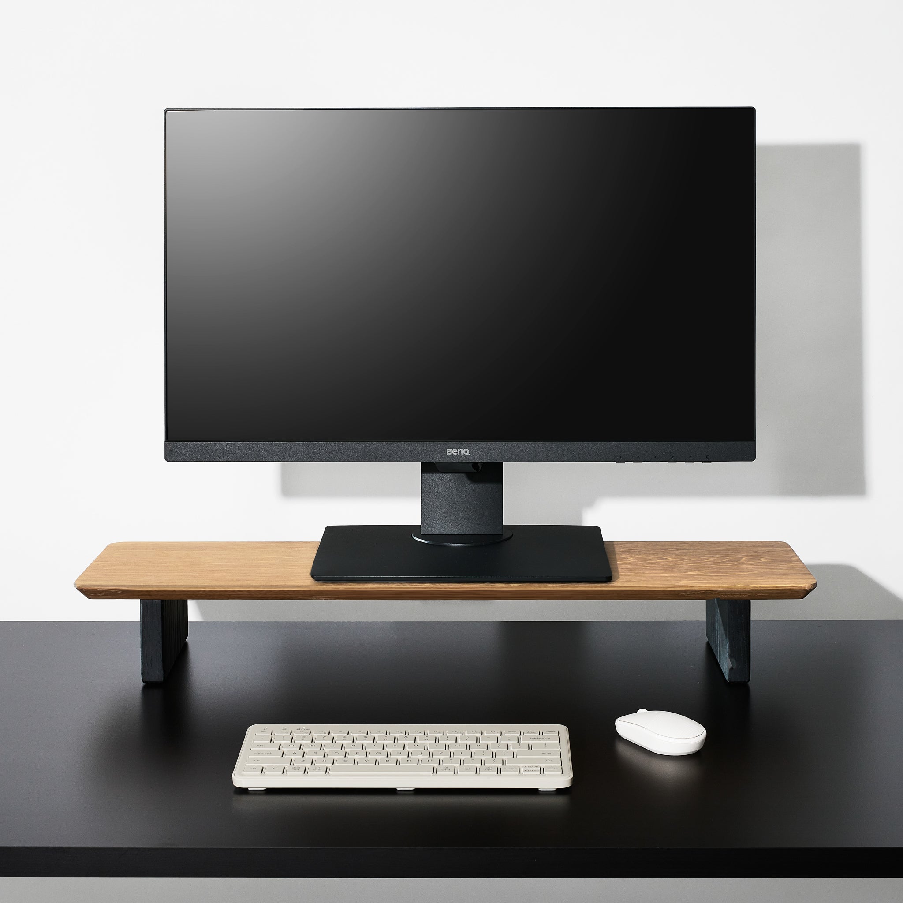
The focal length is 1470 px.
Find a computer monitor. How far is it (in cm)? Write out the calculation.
Location: (463, 306)
Edge pixels: (170, 311), (752, 306)
Size in the image = √((752 - 170)² + (311 - 306)²) = 582 px
Physical size ≈ 55.8 cm
Depth = focal length × physical size / size in the image = 1470 × 55.8 / 582 = 140.9 cm
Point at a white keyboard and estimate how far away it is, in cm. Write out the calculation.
Location: (405, 757)
Edge pixels: (240, 757), (568, 757)
Size in the image = 568 - 240 = 328 px
Physical size ≈ 27.4 cm
Depth = focal length × physical size / size in the image = 1470 × 27.4 / 328 = 122.8 cm
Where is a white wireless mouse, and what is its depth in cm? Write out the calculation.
Location: (662, 731)
Edge pixels: (615, 723), (704, 740)
Size in the image = √((704 - 615)² + (740 - 723)²) = 91 px
Physical size ≈ 7.9 cm
Depth = focal length × physical size / size in the image = 1470 × 7.9 / 91 = 127.6 cm
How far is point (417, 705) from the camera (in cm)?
134.8
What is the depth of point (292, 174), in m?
1.400
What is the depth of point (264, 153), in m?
1.399
